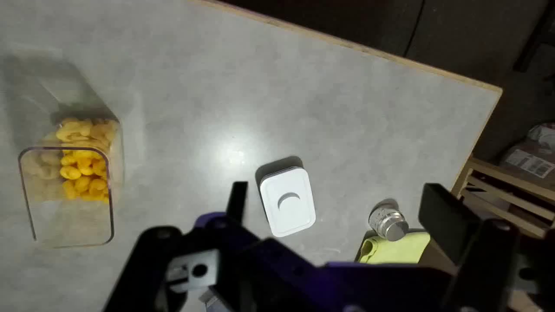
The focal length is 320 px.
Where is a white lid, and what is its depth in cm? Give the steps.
Position in the image: (286, 191)
Edge pixels: (264, 208), (311, 194)
Size in the image = sqrt((311 - 264)**2 + (208 - 194)**2) = 49 px
Physical size ~ 10.5 cm
Distance = focal length * physical size / size in the image = 320 * 10.5 / 49 = 68.6 cm
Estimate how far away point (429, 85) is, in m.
0.69
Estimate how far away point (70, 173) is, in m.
0.52
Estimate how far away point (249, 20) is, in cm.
53.7
